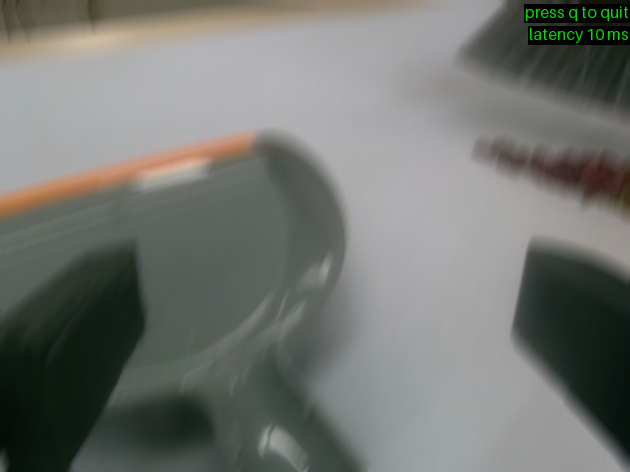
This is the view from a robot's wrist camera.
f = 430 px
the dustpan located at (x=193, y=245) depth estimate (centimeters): 20
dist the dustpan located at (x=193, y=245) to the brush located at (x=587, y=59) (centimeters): 26
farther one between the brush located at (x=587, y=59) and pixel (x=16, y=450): brush located at (x=587, y=59)
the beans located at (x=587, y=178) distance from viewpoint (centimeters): 28
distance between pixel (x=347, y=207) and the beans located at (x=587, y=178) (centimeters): 16
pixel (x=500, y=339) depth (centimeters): 19
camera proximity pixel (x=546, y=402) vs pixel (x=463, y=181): pixel (x=546, y=402)
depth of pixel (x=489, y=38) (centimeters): 29
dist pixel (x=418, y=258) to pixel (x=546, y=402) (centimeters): 8
